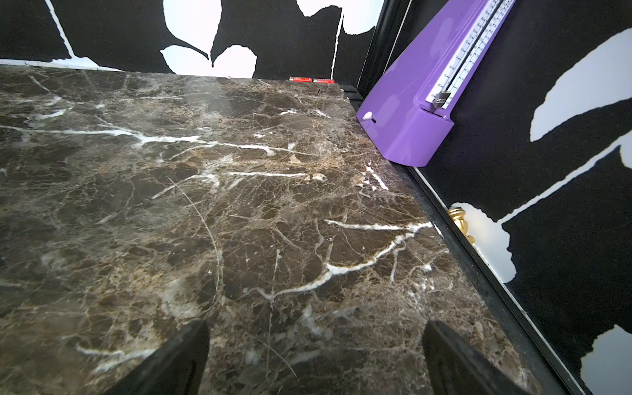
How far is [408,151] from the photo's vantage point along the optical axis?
0.279 metres

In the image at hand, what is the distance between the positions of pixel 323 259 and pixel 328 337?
5.2 centimetres

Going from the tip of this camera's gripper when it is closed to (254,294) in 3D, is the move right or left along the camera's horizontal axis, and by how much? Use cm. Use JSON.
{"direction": "left", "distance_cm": 4.2}

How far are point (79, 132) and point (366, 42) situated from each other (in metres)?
0.399

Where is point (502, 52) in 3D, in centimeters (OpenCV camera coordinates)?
(20.5, -15.0, 23.8)

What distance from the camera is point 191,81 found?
316mm

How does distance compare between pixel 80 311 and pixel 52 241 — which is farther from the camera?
pixel 52 241

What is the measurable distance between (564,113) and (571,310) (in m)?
0.174

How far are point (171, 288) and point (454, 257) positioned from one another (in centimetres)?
23.2

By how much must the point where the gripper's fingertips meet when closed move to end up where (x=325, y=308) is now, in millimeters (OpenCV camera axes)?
(8, 21, 63)

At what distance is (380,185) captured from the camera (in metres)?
0.247

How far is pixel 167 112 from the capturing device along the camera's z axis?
0.262m

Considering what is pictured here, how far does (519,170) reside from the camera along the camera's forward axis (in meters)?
0.242

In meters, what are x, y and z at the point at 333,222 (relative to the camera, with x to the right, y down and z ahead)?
(0.019, 0.018, 0.204)

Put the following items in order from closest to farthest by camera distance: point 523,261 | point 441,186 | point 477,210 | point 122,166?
point 122,166
point 523,261
point 477,210
point 441,186

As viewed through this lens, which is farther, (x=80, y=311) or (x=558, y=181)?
(x=558, y=181)

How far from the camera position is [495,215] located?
262 mm

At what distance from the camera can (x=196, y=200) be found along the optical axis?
0.639ft

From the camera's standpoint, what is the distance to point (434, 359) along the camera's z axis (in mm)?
85

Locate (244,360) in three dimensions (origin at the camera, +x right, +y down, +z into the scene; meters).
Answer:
(-0.041, 0.089, 0.133)

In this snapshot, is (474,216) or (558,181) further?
(474,216)

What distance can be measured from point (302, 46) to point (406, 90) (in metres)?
0.184

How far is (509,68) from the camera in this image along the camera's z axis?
237 mm

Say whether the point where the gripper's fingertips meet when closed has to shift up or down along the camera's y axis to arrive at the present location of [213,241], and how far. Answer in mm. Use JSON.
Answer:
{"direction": "up", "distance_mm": 21}

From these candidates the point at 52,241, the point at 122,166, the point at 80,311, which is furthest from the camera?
the point at 122,166

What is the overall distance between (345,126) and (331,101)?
2.61 inches

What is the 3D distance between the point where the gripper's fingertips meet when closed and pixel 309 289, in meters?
0.070
